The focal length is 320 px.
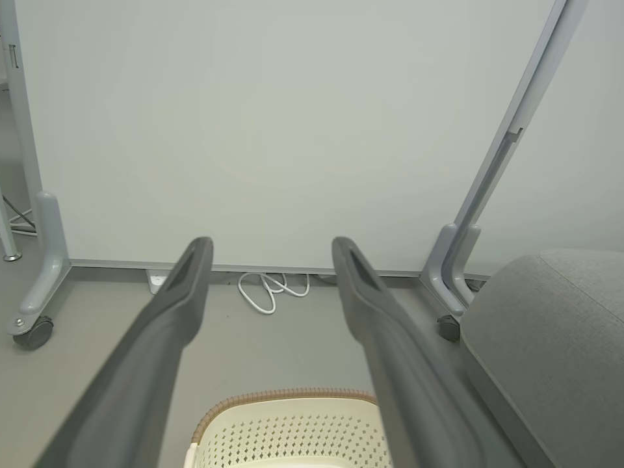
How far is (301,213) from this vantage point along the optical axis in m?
0.745

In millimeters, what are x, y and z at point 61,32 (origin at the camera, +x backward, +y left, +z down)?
(-455, 405, -328)

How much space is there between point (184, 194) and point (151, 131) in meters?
0.141

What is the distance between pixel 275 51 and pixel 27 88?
0.436 meters

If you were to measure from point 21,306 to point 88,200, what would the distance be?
0.234 m

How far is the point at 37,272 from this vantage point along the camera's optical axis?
0.716 metres

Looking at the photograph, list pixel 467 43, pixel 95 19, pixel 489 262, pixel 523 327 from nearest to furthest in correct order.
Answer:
1. pixel 95 19
2. pixel 523 327
3. pixel 467 43
4. pixel 489 262

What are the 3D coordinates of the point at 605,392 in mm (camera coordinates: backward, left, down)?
(-430, -381, 206)

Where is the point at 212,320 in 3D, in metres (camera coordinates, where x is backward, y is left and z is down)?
(-0.719, 0.229, 0.200)

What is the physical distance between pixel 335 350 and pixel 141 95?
65.4 centimetres

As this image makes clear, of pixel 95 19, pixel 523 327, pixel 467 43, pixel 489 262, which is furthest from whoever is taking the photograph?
pixel 489 262

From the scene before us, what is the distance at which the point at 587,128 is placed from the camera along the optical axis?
0.791 m

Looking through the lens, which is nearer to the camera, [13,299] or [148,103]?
[148,103]

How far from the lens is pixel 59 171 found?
56.7 centimetres

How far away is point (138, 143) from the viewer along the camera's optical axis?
576 millimetres

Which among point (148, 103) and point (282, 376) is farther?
point (282, 376)

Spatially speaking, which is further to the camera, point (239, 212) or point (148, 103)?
point (239, 212)

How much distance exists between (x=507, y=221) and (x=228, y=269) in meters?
0.762

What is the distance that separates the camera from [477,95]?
68.8 centimetres

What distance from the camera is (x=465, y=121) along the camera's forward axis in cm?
71.5

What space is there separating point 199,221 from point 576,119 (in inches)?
35.88

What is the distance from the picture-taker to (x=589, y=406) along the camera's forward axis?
44.5cm

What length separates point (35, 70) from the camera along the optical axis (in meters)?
0.471
